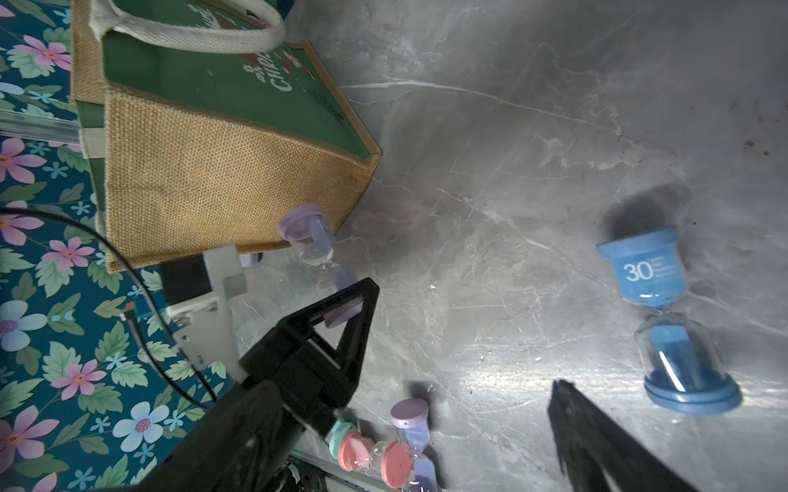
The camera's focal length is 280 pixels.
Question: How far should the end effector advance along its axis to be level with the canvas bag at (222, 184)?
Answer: About 19.6 cm.

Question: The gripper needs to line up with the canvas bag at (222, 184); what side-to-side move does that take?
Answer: 17.9 cm to the left.

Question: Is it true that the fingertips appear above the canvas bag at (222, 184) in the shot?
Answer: No.

